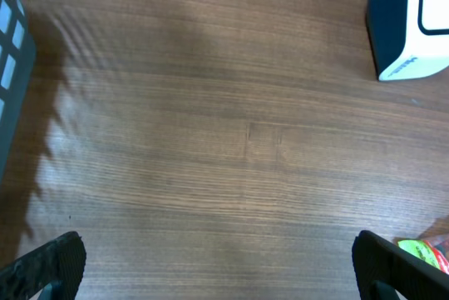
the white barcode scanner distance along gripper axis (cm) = 23.0
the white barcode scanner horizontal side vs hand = right
